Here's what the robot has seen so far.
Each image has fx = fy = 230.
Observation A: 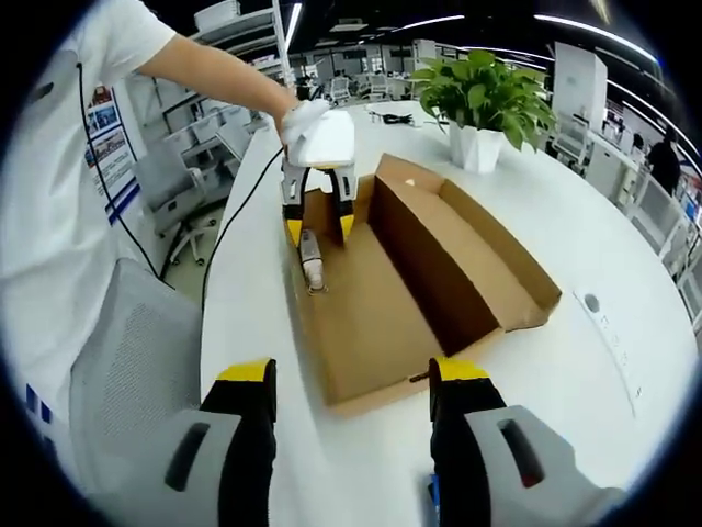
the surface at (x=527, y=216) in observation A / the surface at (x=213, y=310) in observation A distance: 0.617 m
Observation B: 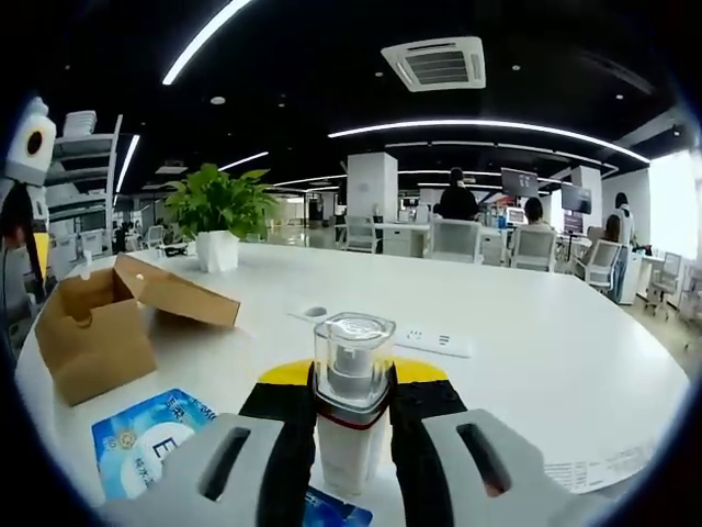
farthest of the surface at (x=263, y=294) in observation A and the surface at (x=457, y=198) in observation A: the surface at (x=457, y=198) in observation A
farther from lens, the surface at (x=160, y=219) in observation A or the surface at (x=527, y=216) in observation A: the surface at (x=160, y=219) in observation A
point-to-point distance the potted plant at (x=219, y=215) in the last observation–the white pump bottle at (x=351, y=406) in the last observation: 0.658 m
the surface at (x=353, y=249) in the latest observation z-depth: 3.409 m
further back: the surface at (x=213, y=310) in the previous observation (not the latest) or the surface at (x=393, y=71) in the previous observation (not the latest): the surface at (x=393, y=71) in the previous observation (not the latest)
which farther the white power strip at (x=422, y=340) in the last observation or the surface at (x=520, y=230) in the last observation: the surface at (x=520, y=230) in the last observation
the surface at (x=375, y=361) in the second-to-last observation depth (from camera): 0.239 m
